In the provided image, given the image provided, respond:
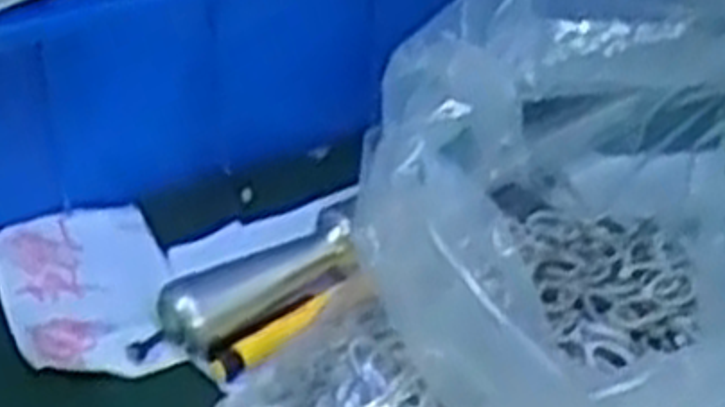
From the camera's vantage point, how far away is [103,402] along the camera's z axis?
1.325ft

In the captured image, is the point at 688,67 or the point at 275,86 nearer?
the point at 688,67

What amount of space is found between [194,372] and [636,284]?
0.129 metres

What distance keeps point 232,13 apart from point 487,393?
0.481ft

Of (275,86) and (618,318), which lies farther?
(275,86)

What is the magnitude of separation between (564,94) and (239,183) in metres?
0.114

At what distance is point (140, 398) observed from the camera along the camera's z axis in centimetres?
40.5

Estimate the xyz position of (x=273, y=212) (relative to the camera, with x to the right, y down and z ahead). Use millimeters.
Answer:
(-30, 3, 467)

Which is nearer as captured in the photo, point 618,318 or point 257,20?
point 618,318

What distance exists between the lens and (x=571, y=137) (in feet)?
1.373

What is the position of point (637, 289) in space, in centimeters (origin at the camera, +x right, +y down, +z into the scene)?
(7.8, 2.4, 39.8)

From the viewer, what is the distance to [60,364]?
16.12 inches

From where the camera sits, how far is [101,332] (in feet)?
1.373

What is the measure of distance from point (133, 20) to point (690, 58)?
0.161 metres

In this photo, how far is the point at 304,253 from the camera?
425 mm

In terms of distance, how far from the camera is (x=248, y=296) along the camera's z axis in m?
0.411

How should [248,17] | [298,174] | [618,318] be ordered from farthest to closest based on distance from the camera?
[298,174] → [248,17] → [618,318]

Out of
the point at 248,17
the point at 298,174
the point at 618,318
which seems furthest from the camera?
the point at 298,174

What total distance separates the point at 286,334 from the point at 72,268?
0.076 meters

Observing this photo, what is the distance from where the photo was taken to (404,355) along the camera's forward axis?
383 millimetres

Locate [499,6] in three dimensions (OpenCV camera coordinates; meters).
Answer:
(0.039, -0.056, 0.398)

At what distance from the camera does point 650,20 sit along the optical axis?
39.6 cm

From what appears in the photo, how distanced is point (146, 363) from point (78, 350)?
2.1cm
